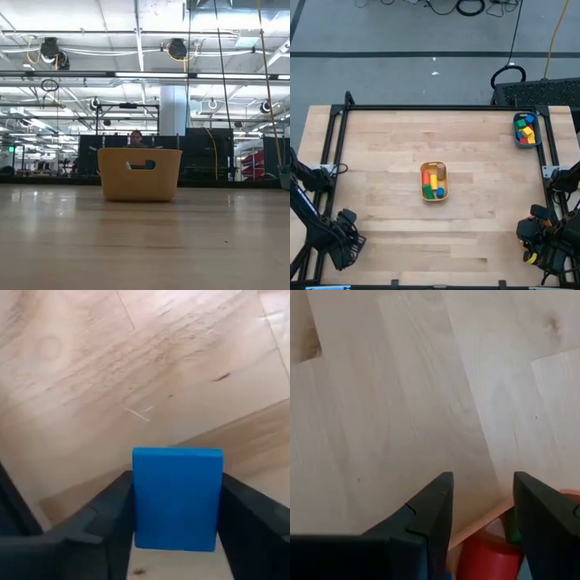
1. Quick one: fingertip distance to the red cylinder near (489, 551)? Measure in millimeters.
70
